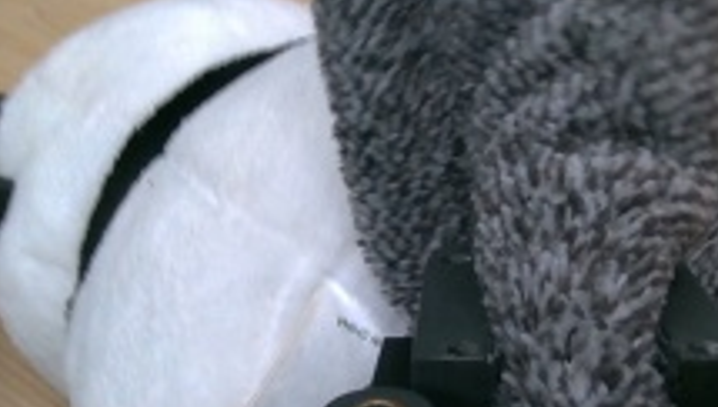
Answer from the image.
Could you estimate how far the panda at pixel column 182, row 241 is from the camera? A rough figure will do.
129 mm

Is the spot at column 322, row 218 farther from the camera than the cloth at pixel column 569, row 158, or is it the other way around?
The spot at column 322, row 218

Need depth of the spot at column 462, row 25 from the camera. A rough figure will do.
87 mm

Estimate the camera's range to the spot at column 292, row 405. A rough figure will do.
102 mm

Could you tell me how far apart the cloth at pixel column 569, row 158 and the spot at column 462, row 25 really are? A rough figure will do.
22 mm

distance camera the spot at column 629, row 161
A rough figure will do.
75 mm

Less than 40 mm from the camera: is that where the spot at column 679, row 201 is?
No

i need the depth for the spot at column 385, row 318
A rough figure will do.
106 mm

